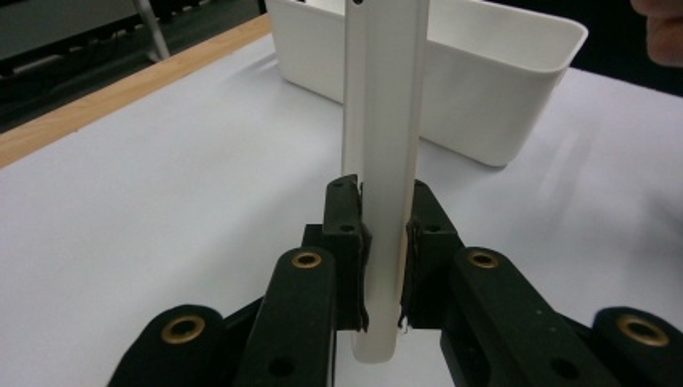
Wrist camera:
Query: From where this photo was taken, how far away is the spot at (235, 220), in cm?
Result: The depth is 26.5 cm.
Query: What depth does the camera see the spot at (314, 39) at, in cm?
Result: Looks like 32.3 cm.
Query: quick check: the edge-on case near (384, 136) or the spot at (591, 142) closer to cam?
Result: That would be the edge-on case near (384, 136).
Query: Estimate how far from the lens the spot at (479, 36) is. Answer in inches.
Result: About 13.0 in from the camera.
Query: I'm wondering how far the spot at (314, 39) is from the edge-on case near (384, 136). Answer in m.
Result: Roughly 0.287 m.
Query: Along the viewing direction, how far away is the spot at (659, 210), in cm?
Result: Roughly 26.8 cm.
